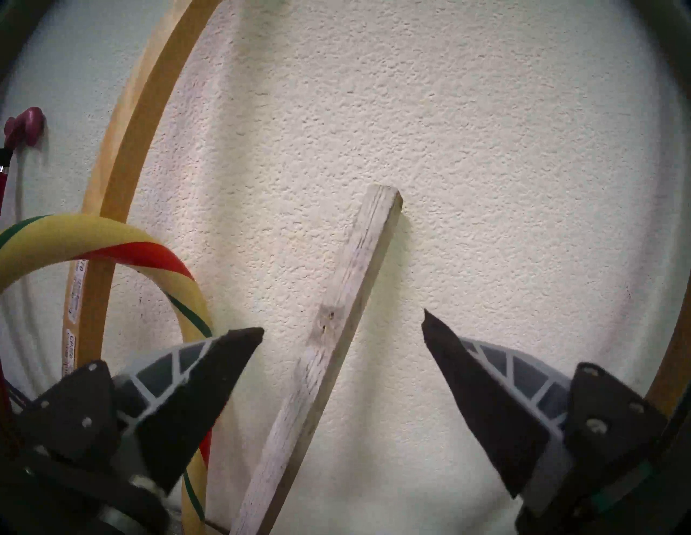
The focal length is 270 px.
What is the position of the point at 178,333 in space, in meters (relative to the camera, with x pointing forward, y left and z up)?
(0.211, 0.139, -0.060)

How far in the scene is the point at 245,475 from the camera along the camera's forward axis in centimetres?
24.6

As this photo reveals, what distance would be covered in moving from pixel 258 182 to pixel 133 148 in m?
0.077

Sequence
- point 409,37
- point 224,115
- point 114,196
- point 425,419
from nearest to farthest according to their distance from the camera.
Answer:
point 114,196 → point 409,37 → point 224,115 → point 425,419

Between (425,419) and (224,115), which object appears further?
(425,419)

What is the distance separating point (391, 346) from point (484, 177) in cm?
13.4

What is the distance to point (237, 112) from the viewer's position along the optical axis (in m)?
0.167

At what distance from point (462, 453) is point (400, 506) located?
102mm

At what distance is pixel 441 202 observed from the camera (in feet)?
0.552

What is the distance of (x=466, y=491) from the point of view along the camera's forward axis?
226mm

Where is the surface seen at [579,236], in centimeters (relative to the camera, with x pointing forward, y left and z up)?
(16.2, -16.9, 1.9)

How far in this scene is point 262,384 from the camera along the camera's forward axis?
214 mm

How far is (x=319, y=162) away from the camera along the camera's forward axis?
170 millimetres

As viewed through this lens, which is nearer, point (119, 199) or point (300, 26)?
point (119, 199)

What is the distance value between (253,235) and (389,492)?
0.920 feet

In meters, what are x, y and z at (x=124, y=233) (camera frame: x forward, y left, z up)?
(0.119, 0.109, 0.015)

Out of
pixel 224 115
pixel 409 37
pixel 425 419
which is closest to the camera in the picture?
pixel 409 37

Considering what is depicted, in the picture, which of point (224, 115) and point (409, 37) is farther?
point (224, 115)

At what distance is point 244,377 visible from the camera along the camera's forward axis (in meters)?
0.214

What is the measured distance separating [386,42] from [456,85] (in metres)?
0.052

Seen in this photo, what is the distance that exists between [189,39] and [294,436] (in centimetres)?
22.8

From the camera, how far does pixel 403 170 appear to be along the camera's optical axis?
0.166 m

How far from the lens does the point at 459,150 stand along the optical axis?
0.160 metres
